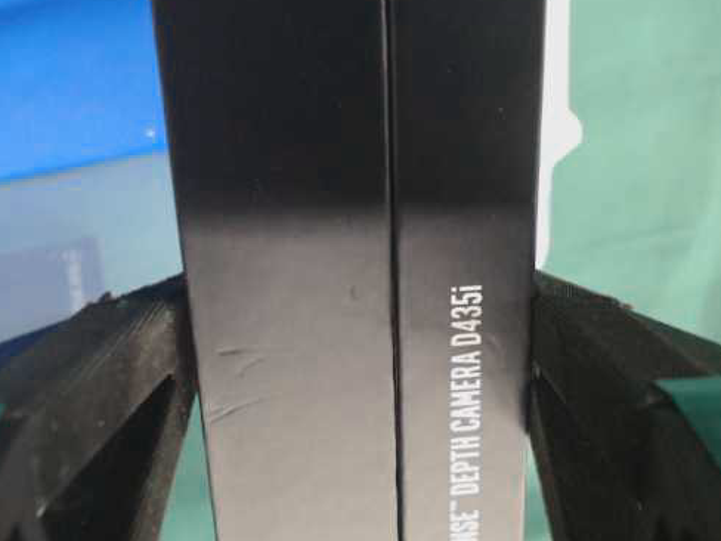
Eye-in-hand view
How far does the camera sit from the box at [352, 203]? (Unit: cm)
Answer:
13.1
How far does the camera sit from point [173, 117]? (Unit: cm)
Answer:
12.4
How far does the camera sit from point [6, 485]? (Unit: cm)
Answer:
9.3
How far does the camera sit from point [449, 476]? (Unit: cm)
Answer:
14.9
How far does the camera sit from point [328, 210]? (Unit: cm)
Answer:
13.1
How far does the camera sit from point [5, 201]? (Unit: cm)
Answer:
40.9
